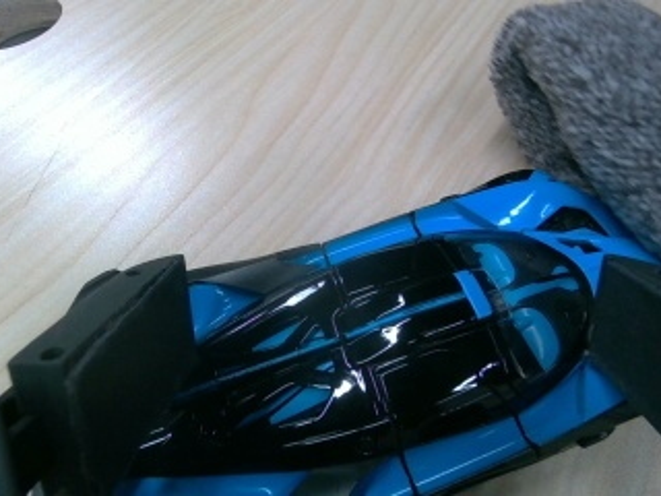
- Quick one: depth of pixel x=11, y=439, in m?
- about 0.055 meters
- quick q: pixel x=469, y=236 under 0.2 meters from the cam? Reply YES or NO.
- YES
